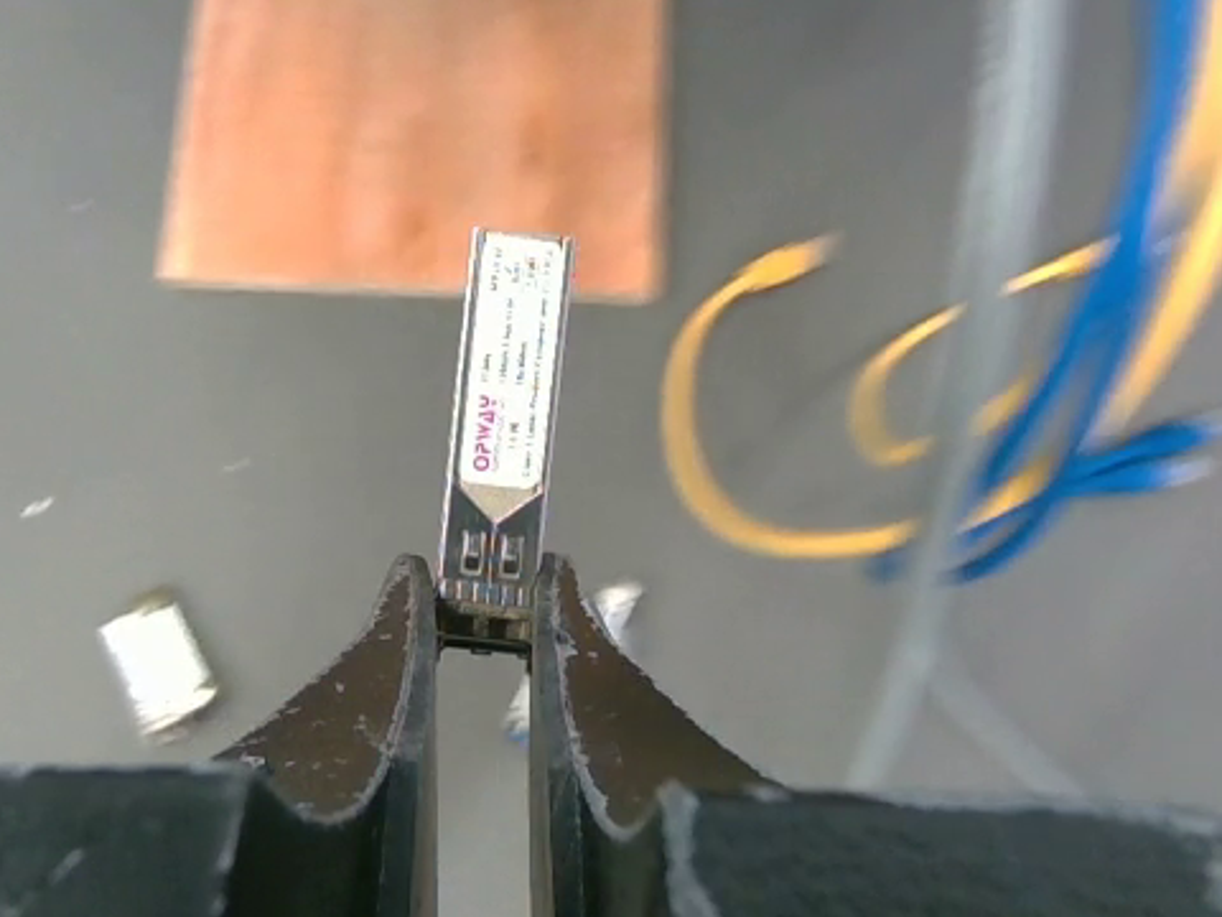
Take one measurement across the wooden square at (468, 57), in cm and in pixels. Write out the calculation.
Real size ≈ 22.6 cm
Edges: (187, 47), (665, 64)
Apparent size = √((665 - 187)² + (64 - 47)²) = 478 px
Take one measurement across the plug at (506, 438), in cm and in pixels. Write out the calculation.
Real size ≈ 1.3 cm
Edges: (452, 432), (550, 444)
Apparent size = √((550 - 452)² + (444 - 432)²) = 99 px
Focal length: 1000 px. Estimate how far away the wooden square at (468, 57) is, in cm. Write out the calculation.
Distance = focal length · real size / apparent size = 1000 · 22.6 / 478 = 47.3 cm
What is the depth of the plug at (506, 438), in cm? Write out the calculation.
Distance = focal length · real size / apparent size = 1000 · 1.3 / 99 = 13.1 cm
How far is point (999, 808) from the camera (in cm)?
3.4
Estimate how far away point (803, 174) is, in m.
0.457
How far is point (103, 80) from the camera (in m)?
0.478
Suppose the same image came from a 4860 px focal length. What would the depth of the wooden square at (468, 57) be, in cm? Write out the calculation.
Distance = focal length · real size / apparent size = 4860 · 22.6 / 478 = 229.8 cm
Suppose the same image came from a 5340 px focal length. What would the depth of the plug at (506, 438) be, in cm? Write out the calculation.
Distance = focal length · real size / apparent size = 5340 · 1.3 / 99 = 70.1 cm
